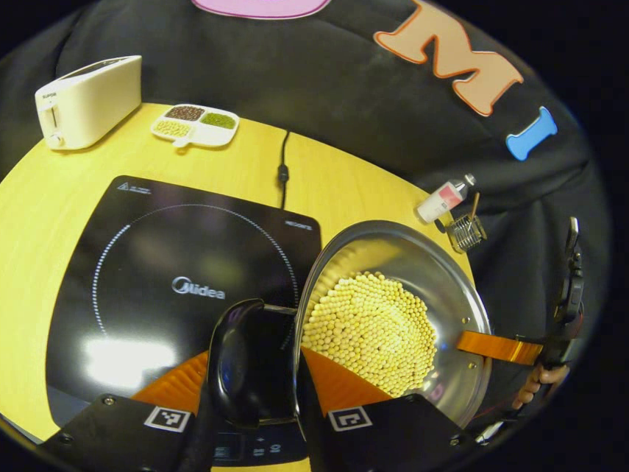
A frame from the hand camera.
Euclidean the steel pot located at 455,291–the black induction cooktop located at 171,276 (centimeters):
30
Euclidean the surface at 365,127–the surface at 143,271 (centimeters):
52
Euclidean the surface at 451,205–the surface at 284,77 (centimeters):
47
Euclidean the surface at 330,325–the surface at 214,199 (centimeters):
19
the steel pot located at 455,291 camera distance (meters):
0.24
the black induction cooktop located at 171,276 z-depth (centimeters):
18
